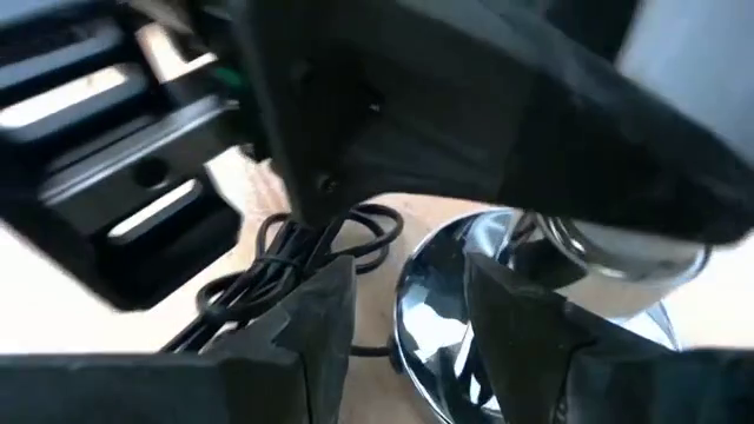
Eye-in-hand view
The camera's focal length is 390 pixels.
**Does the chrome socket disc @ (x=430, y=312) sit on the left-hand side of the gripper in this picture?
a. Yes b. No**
b

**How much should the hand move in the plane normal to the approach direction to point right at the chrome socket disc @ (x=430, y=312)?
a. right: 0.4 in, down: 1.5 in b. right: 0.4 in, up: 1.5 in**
a

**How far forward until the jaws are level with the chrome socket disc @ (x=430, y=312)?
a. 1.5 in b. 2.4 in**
a

